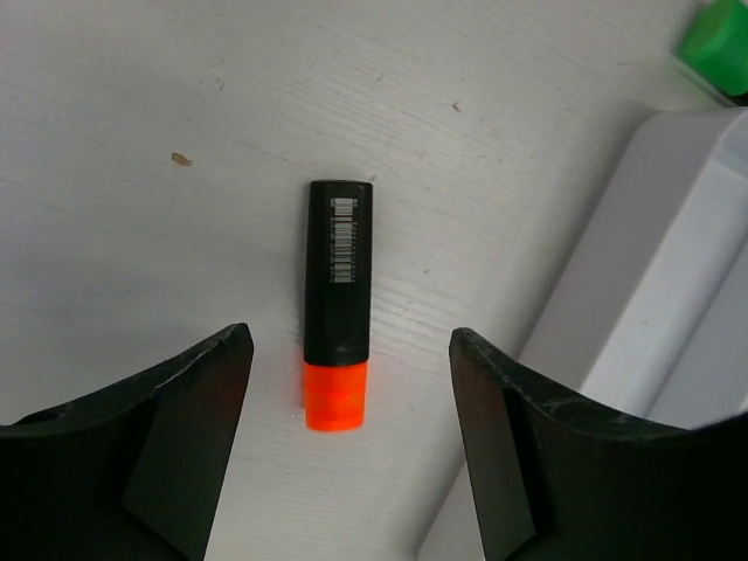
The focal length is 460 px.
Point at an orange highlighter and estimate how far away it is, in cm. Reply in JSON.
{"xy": [339, 234], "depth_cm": 16.6}
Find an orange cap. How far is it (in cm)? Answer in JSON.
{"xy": [333, 388], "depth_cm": 18.2}
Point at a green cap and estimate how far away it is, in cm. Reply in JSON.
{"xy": [715, 46], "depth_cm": 17.7}
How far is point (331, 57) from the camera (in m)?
0.159
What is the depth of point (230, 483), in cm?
20.8
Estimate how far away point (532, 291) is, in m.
0.208
